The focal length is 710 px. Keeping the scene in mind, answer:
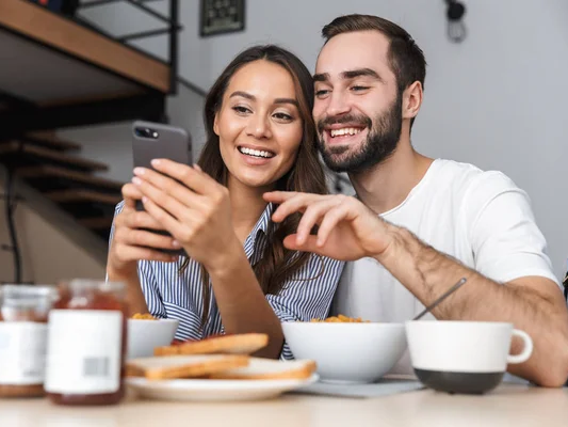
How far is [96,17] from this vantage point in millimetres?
6071

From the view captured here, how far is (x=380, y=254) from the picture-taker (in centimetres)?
117

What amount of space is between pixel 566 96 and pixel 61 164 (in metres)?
3.93

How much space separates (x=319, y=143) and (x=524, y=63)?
3455mm

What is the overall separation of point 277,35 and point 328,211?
493 cm

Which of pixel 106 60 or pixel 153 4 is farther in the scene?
pixel 153 4

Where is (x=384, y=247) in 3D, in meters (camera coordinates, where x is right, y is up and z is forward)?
(0.16, -0.05, 1.16)

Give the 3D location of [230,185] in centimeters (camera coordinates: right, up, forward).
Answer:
(-14, 8, 191)

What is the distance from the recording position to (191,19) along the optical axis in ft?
20.7

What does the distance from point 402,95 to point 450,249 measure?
459 millimetres

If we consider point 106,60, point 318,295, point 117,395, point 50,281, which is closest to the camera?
point 117,395

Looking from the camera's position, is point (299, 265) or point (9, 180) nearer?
point (299, 265)

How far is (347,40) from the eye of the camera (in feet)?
5.93

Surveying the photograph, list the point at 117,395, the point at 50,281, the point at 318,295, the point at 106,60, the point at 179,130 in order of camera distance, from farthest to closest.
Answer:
the point at 50,281, the point at 106,60, the point at 318,295, the point at 179,130, the point at 117,395

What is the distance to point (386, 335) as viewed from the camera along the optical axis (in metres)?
0.95

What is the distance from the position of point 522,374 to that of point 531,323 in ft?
0.27

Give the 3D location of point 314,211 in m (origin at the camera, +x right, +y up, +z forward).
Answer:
(0.05, 0.00, 1.07)

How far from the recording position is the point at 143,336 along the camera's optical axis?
3.12 feet

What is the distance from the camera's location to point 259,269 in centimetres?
171

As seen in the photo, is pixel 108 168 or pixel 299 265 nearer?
pixel 299 265

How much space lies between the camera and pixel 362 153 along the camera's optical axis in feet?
5.70

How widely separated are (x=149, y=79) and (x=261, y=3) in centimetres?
137

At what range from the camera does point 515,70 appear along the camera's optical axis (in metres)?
4.79
